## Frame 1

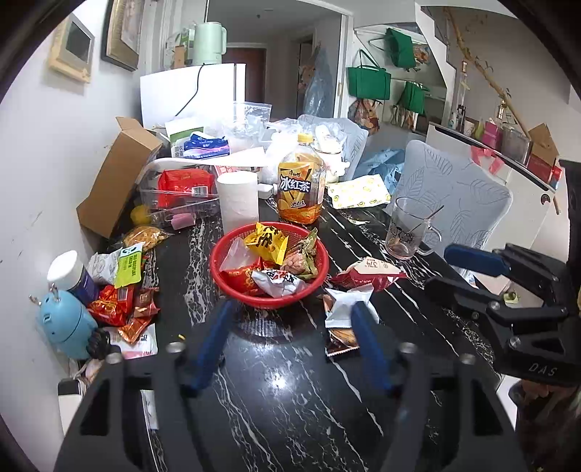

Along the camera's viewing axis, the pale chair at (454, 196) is 22.8 inches out.
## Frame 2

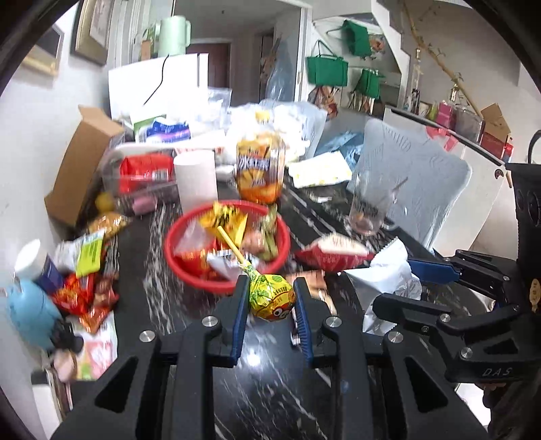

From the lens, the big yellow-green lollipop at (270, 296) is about 4.1 inches away.
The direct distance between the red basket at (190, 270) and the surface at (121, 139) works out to 18.3 inches.
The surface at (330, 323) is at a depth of 3.0 inches.
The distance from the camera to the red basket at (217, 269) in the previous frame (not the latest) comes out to 12.0 inches.
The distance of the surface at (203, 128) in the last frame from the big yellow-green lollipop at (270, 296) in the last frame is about 26.7 inches.
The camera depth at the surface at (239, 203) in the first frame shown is 15.5 inches.
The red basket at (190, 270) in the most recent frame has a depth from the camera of 9.5 inches.
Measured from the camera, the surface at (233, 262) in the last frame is 9.9 inches away.
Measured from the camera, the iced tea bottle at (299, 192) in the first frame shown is 18.0 inches away.
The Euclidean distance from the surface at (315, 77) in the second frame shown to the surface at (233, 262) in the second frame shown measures 78.6 inches.
